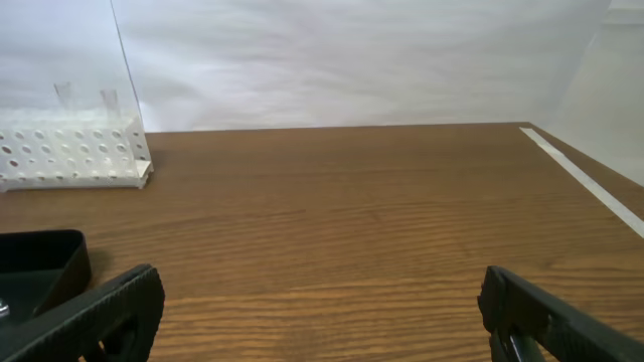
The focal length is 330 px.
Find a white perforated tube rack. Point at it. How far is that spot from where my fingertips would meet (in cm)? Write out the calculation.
Where the fingertips would meet: pixel (323, 281), depth ≈ 9.8 cm
White perforated tube rack: pixel (65, 150), depth ≈ 40.9 cm
Forward = object depth - fingertip depth = 40.9 - 9.8 = 31.1 cm
Right of the fingertips ≈ -32.2 cm
Down from the fingertips ≈ -7.2 cm
Distance = √(forward² + right² + down²) = √(31.1² + (-32.2)² + (-7.2)²) = 45.3 cm
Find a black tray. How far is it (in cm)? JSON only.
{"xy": [45, 272], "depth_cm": 31.2}
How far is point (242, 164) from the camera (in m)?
0.509
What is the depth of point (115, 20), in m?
0.493
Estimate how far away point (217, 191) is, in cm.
44.3
